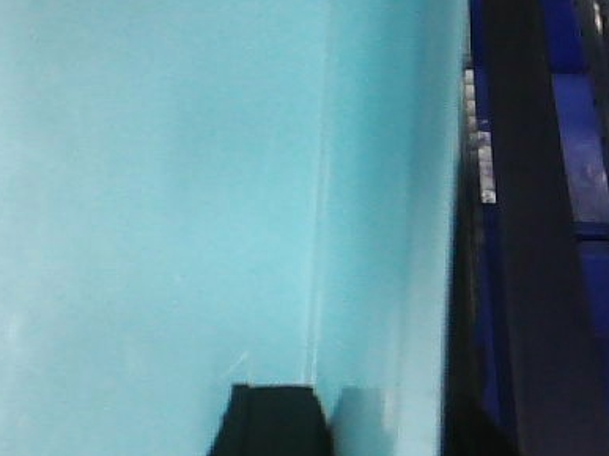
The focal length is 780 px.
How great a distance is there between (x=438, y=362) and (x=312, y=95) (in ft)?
0.388

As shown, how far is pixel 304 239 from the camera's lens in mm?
189

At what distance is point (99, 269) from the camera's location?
185mm

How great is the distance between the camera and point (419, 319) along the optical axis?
90 mm

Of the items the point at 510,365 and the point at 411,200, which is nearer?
the point at 411,200

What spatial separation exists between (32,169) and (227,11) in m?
0.060

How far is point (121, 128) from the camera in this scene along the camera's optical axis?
19.1 cm

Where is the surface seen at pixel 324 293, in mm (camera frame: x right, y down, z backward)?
(5, 15, -173)

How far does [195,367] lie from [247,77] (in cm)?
7.1

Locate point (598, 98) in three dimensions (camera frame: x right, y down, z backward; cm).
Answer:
(19.4, -8.6, -50.7)

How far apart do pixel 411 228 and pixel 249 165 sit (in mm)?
93

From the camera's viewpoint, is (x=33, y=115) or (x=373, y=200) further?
(x=33, y=115)

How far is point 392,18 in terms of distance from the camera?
0.143 metres

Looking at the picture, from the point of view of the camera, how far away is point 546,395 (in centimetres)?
31.8

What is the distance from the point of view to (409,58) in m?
0.127

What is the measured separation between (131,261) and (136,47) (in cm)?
5.3

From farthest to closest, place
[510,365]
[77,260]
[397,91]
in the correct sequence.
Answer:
1. [510,365]
2. [77,260]
3. [397,91]

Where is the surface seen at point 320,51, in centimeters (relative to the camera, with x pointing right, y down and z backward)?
(0.4, -4.4, -19.5)

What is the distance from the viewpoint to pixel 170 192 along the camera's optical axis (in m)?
0.189

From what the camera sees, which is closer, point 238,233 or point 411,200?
point 411,200

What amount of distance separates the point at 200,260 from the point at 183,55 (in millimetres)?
51

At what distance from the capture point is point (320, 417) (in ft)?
0.340

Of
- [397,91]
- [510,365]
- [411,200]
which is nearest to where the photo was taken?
[411,200]
